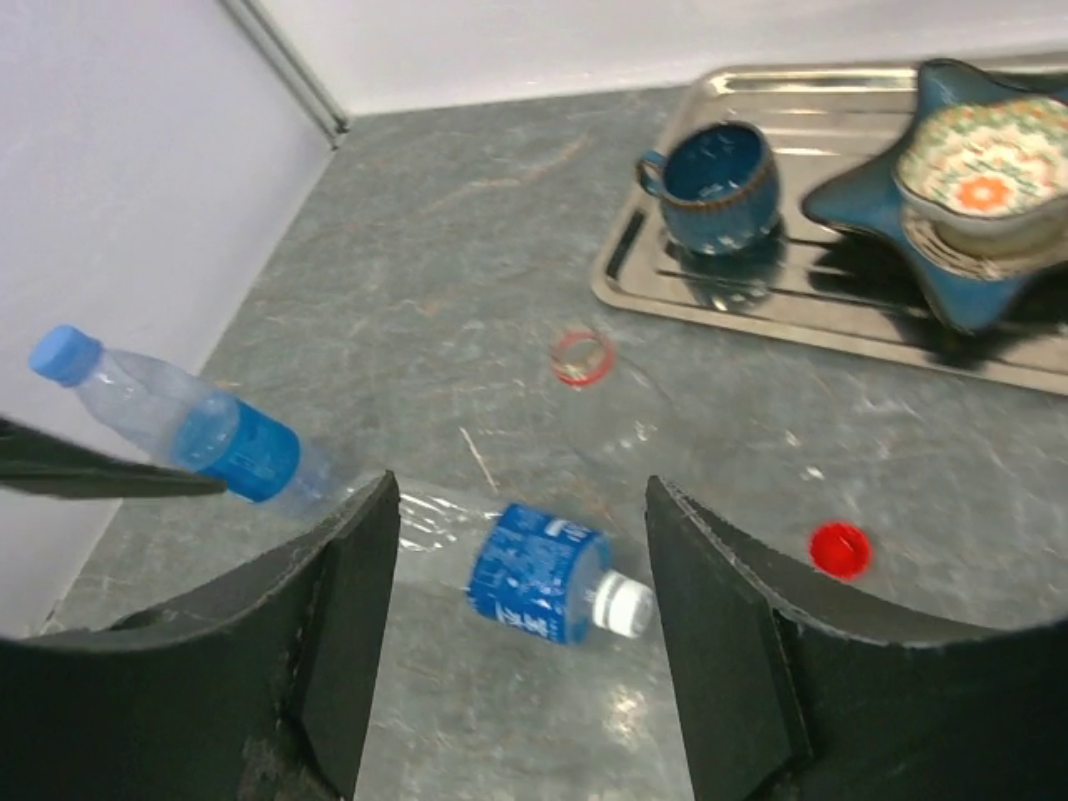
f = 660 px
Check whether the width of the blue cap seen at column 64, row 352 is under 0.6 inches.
No
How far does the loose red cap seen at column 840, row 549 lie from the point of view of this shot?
About 14 inches.
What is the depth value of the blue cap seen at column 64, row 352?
It's about 14 inches away.
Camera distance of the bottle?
Maybe 14 inches.
